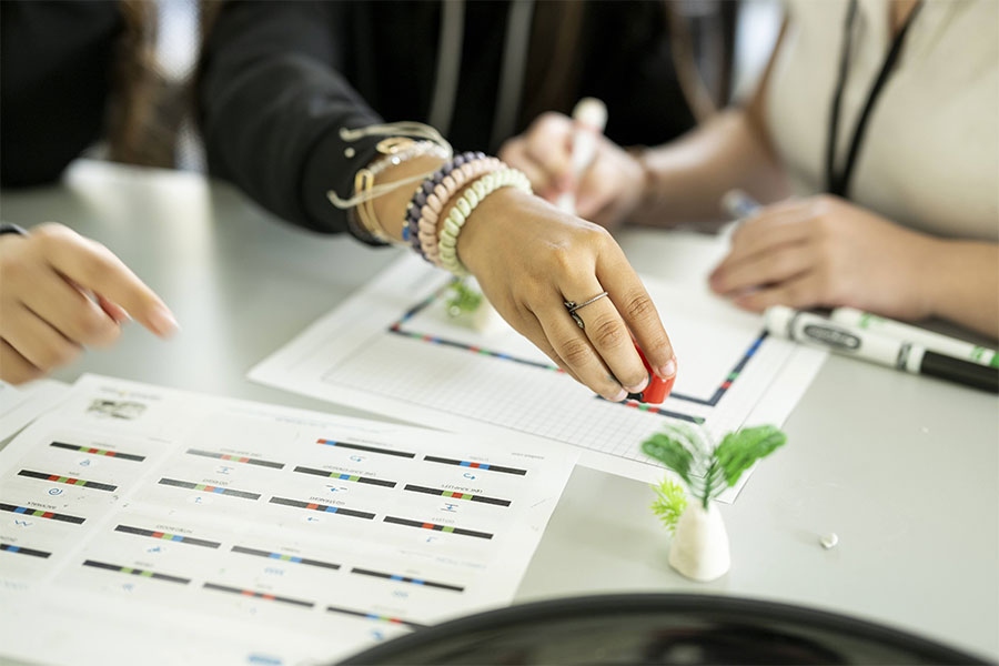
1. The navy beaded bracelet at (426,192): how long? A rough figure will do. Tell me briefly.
I'd say 6 cm.
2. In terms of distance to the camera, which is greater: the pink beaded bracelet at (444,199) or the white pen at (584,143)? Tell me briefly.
The white pen is farther.
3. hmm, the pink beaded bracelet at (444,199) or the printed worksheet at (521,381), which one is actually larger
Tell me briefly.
It's the printed worksheet.
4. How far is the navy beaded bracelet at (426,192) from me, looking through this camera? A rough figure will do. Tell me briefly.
I'd estimate 79 cm.
